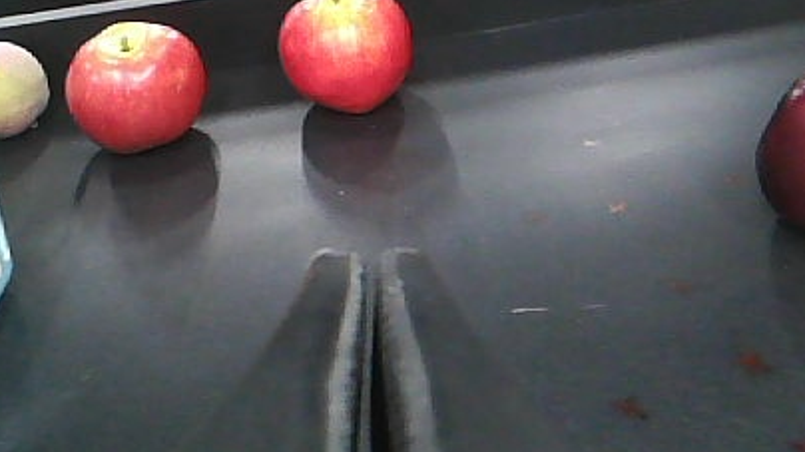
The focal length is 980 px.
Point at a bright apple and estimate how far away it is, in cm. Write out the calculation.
Location: (136, 88)
Edge pixels: (66, 87), (206, 87)
Apparent size = 206 - 66 = 140 px
Physical size ≈ 9.8 cm
Depth = focal length · physical size / apparent size = 980 · 9.8 / 140 = 68.6 cm
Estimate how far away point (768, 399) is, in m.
0.444
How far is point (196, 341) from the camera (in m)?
0.535
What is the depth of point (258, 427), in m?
0.078
